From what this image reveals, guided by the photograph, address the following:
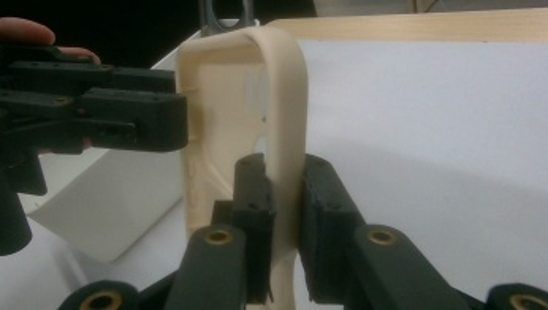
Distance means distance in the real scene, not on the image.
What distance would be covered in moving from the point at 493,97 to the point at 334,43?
21.3cm

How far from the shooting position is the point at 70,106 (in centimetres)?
12.5

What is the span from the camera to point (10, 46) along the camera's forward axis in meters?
0.171

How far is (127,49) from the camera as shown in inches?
36.28

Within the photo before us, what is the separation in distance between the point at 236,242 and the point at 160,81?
4.88 inches

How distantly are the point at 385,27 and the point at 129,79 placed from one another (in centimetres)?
40.8

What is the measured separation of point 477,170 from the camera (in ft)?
0.814

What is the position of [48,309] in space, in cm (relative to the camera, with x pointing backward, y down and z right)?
(-29.9, 14.2, -20.8)

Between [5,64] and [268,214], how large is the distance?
0.170 meters

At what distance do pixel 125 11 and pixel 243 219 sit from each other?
3.230 feet

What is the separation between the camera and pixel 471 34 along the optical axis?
1.314 feet

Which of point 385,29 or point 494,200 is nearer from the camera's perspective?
point 494,200

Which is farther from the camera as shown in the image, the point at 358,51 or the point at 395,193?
the point at 358,51

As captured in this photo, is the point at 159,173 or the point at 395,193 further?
the point at 159,173

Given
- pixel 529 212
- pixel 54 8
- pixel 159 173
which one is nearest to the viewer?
pixel 529 212

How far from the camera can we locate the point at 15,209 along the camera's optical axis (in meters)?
0.186

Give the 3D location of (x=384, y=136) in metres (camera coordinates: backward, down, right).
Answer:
(-0.303, -0.016, 0.094)

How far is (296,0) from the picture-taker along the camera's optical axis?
4.503 ft

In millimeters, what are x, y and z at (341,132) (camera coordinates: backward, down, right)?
(-327, -21, 62)

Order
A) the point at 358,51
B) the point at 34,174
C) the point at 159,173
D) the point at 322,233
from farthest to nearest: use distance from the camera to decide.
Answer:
the point at 358,51
the point at 159,173
the point at 34,174
the point at 322,233

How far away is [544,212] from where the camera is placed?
0.213 metres

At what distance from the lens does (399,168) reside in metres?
0.273
